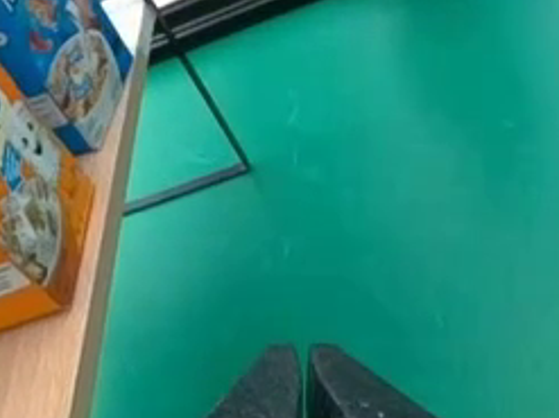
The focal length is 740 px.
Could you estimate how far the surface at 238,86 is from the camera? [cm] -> Estimated at 60.5 centimeters.
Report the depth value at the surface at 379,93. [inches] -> 20.9 inches or so.
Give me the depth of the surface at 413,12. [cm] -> About 57.8 centimeters from the camera.
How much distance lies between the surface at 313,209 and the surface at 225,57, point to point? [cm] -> About 22.5 centimeters apart.
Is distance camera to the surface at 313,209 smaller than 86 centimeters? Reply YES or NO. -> YES
